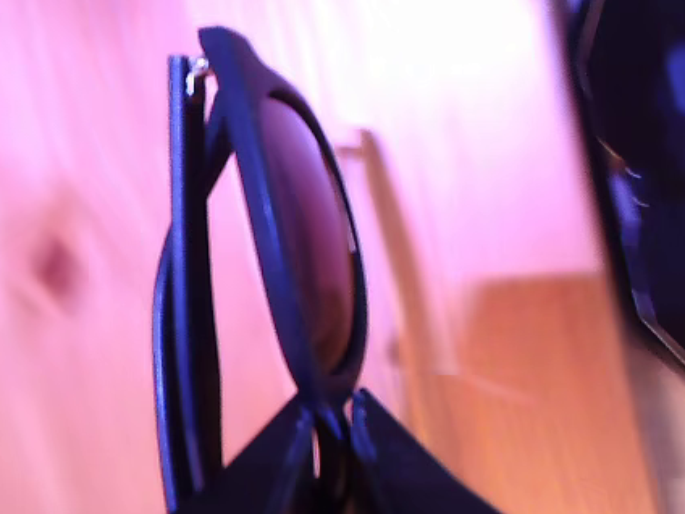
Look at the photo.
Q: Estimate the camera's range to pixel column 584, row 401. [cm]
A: 17.9 centimetres
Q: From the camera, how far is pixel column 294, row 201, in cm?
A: 12.0 centimetres
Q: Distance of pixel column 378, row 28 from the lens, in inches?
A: 7.0 inches
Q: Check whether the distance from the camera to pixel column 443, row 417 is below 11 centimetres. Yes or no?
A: No
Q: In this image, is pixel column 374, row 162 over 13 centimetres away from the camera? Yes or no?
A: Yes
